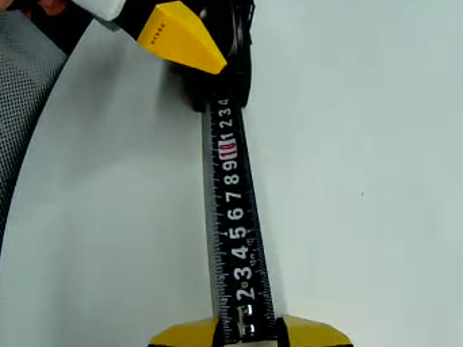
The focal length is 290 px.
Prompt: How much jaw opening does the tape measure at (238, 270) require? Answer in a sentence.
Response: Edge to edge, the tape measure at (238, 270) spans 2.3 cm.

